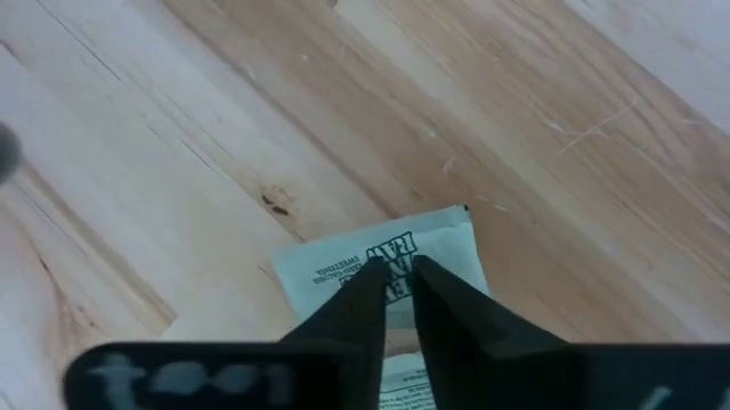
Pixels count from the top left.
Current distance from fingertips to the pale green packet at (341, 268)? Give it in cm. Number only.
1.8
